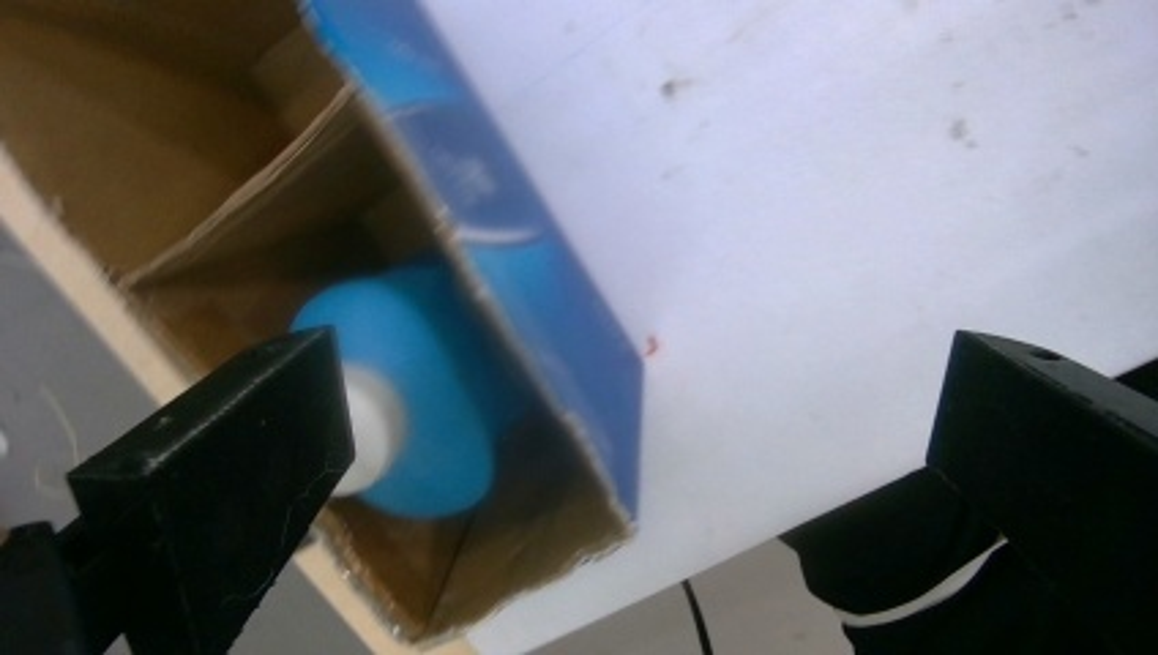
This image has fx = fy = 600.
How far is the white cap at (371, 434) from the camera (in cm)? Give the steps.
True span ≈ 2.9 cm
Opposite edges: (368, 486), (375, 374)
Apparent span = √((375 - 368)² + (486 - 374)²) = 112 px
Depth = focal length × true span / apparent span = 600 × 2.9 / 112 = 15.5 cm
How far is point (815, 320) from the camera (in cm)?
32.4
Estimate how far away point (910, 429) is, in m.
0.336
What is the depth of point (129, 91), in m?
0.219
